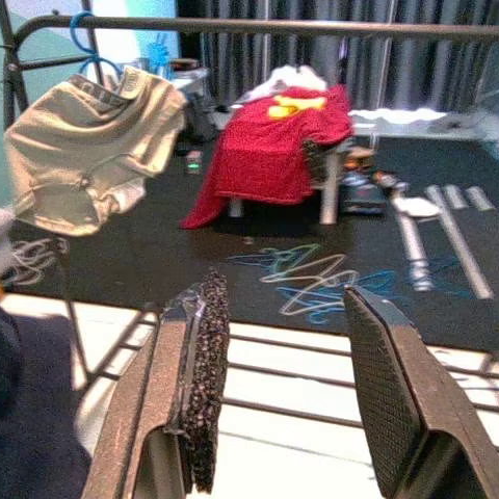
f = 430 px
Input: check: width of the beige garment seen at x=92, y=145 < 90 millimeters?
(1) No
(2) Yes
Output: 1
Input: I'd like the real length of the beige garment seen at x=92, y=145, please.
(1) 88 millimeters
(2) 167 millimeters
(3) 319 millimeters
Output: 3
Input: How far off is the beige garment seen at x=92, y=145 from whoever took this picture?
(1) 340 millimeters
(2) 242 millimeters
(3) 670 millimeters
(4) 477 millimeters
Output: 3
